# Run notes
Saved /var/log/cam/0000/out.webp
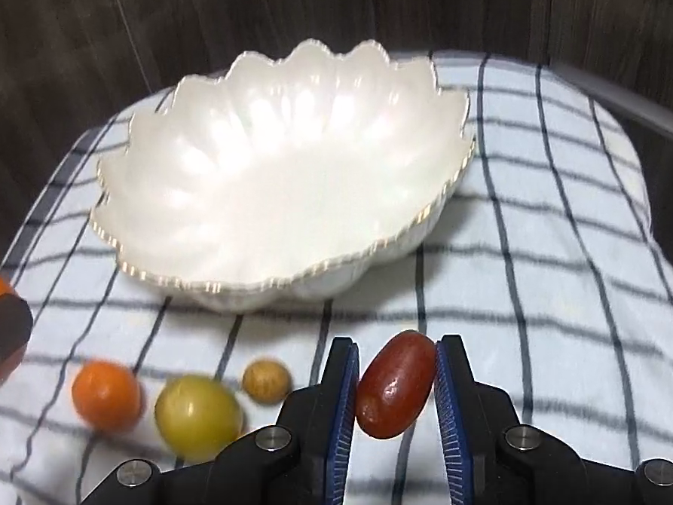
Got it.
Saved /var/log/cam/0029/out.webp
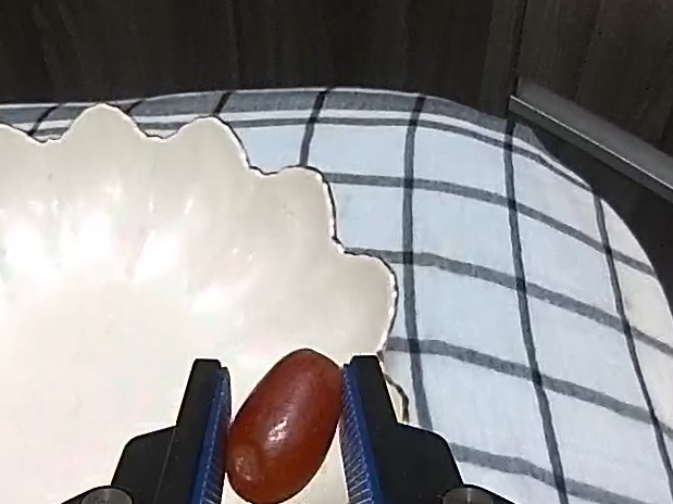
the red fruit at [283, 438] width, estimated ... 1.7 centimetres
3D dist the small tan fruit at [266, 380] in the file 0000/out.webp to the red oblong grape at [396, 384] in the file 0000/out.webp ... 15.1 centimetres
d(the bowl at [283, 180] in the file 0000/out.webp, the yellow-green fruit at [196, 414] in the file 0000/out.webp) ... 21.6 centimetres
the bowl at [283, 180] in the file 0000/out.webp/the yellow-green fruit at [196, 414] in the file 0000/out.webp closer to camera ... the yellow-green fruit
